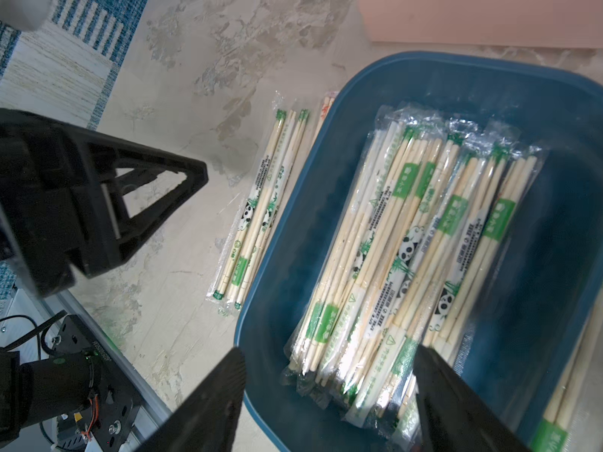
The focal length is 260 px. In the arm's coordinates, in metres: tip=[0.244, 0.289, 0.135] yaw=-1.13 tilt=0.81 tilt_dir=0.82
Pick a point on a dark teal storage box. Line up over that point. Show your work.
Dark teal storage box: pixel (580, 201)
Going straight down, the gripper lands at: (383, 336)
Gap right in the picture ≈ 0.120 m
Gap up in the picture ≈ 0.076 m
Picture right, in the arm's axes = (cos(yaw), sin(yaw)) = (cos(-1.13), sin(-1.13)) = (0.427, -0.904)
Picture up, in the arm's axes = (-sin(yaw), cos(yaw)) = (0.904, 0.427)
Move = gap right × picture right + gap up × picture up = 0.120 × (0.427, -0.904) + 0.076 × (0.904, 0.427) = (0.120, -0.076) m
New position = tip + move = (0.244, 0.289) + (0.120, -0.076) = (0.364, 0.213) m
Length of the move = √(0.120² + (-0.076)²) = 0.142 m
Already lined up (within 0.02 m)? 0.142 ≥ 0.02, so no
